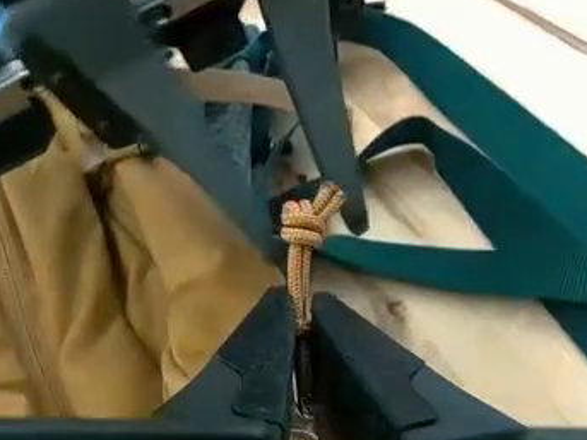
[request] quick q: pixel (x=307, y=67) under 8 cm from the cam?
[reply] No
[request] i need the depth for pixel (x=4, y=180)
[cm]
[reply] The camera is 19.0 cm from pixel (x=4, y=180).
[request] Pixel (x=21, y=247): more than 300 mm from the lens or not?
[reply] No
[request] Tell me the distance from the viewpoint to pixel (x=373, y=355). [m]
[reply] Somewhere near 0.077 m.
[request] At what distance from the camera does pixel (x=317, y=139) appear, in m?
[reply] Looks like 0.132 m.
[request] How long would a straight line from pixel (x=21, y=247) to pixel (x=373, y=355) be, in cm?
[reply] Looks like 15.7 cm.
